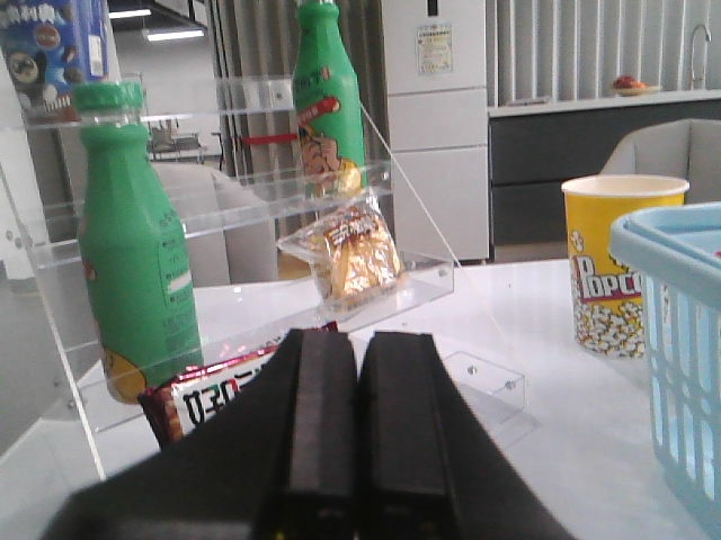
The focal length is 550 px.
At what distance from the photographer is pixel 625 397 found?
0.517 meters

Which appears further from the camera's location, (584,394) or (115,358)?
(584,394)

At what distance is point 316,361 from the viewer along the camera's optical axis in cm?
10.3

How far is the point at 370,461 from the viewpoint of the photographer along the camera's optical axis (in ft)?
0.251

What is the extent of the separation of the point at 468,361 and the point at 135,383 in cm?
36.5

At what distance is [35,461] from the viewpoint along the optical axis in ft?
1.613

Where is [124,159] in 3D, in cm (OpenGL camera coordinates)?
(-14.7, 5.3, -34.6)

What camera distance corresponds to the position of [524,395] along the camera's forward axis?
533 millimetres

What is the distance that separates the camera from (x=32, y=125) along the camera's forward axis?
44.6cm

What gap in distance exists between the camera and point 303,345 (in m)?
0.108

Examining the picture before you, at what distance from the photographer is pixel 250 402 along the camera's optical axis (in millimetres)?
87

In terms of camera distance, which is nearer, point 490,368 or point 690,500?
point 690,500

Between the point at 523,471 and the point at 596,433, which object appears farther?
the point at 596,433

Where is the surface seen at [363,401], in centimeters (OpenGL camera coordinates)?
(0.0, -2.7, -9.6)

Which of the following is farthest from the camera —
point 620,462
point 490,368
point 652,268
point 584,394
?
point 490,368

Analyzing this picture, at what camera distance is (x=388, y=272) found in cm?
50.6

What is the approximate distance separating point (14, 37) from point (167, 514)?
0.473 metres

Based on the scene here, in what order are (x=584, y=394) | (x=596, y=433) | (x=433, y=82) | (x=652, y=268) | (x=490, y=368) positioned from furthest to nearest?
(x=433, y=82)
(x=490, y=368)
(x=584, y=394)
(x=596, y=433)
(x=652, y=268)

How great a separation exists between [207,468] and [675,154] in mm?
1842

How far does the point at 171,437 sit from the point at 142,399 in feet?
0.094

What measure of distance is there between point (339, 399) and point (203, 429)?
23 millimetres

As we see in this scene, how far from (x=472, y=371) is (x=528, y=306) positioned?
20.5cm

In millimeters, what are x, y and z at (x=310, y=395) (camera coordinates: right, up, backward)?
(-8, -25, -92)
